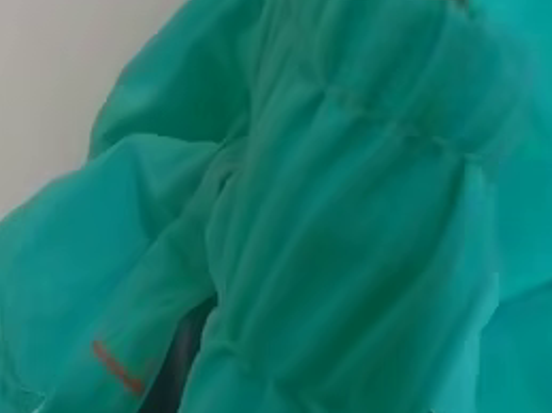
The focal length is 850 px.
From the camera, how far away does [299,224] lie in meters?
0.062

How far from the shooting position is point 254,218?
0.064 meters

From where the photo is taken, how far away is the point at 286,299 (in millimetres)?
62

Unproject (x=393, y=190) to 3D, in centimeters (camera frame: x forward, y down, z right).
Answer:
(6.0, -0.1, 0.8)

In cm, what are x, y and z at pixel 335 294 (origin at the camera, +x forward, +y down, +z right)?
(6.1, 0.6, 0.4)

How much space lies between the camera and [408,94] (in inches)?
2.40

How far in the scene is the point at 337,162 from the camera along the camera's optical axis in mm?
62

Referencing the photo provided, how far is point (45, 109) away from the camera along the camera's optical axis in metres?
0.271

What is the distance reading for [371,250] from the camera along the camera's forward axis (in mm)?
60

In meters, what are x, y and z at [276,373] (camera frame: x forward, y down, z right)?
(0.061, 0.012, 0.000)

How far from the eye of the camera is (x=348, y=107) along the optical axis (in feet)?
0.205

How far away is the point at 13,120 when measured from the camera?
0.269 meters
